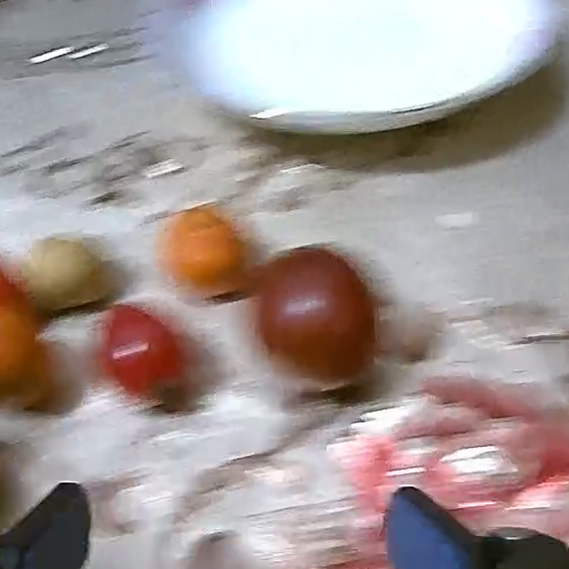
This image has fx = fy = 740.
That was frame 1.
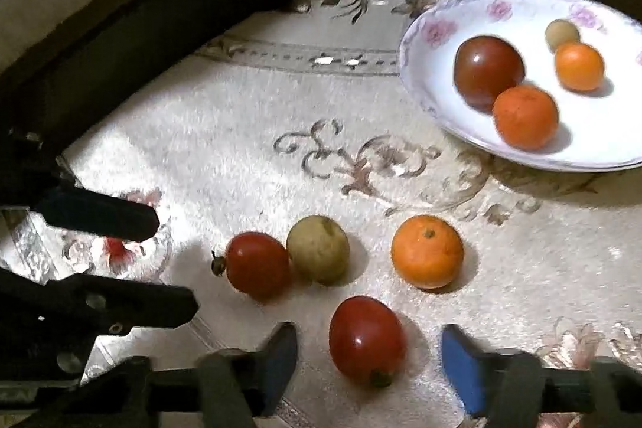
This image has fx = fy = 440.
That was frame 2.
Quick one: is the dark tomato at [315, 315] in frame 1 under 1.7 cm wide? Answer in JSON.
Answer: {"estimate": false}
